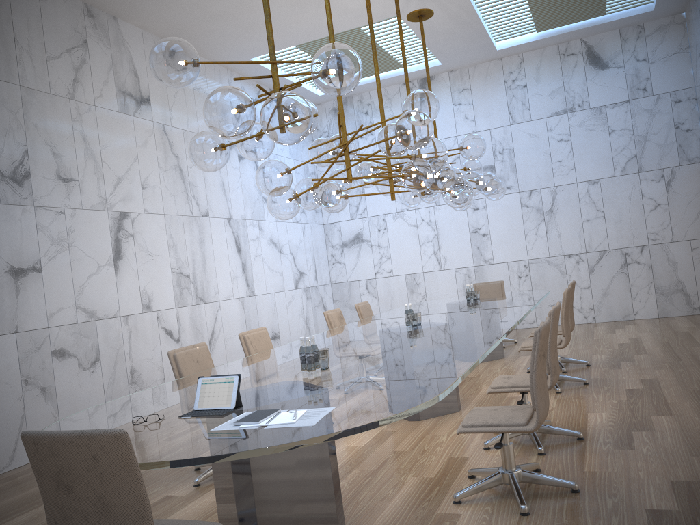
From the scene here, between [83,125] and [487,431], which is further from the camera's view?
[83,125]

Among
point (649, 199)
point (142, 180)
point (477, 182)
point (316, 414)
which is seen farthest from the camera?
point (649, 199)

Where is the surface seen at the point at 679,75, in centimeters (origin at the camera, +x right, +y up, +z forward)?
(548, 311, 1009)

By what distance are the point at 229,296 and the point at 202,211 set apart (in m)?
1.34

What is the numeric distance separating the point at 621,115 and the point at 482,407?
8.38 m

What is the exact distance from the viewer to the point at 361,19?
8679 millimetres

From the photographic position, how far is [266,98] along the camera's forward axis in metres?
3.64

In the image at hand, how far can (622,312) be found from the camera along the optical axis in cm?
1053

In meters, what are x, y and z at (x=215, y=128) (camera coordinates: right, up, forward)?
(-0.71, 0.71, 3.20)

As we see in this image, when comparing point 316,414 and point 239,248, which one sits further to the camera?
point 239,248

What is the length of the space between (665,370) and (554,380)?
9.02 feet

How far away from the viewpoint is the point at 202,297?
28.2ft

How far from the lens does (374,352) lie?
14.0 feet

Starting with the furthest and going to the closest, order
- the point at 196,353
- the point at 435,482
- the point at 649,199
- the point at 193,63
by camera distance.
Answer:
the point at 649,199 > the point at 196,353 > the point at 435,482 > the point at 193,63

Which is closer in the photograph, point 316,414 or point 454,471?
point 316,414

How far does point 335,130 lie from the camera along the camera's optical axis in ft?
41.0

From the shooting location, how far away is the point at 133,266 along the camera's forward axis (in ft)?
24.3

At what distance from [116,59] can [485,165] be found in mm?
6672

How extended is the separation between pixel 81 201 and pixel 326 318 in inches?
121

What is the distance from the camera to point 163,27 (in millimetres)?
8107

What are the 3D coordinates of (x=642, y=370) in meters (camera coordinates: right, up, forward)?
(3.11, -1.14, 6.44)

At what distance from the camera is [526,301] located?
6949 mm

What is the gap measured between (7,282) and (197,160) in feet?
9.79
